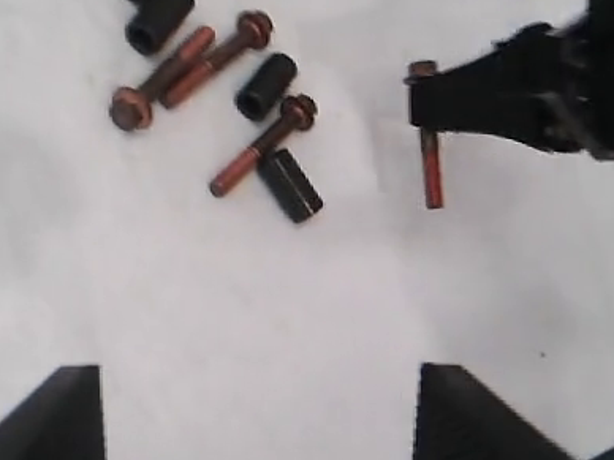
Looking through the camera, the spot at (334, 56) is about 43.0 cm away.
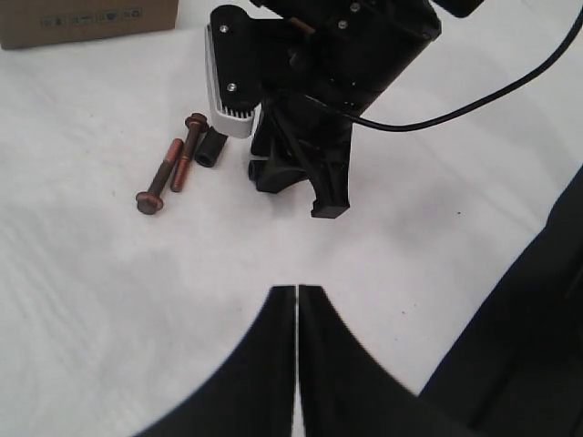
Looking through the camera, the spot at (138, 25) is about 41.1 cm away.
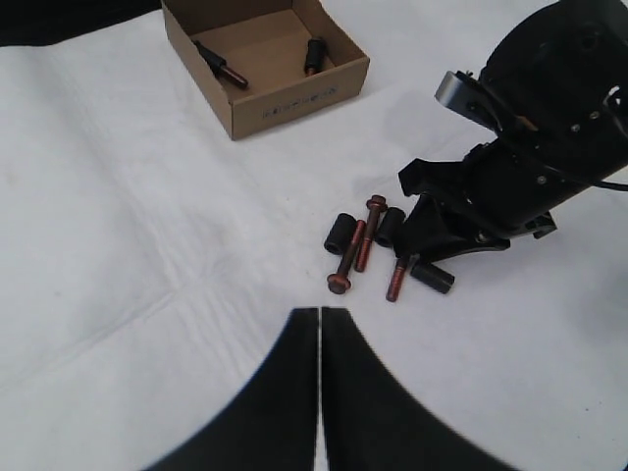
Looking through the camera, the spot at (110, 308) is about 37.3 cm away.
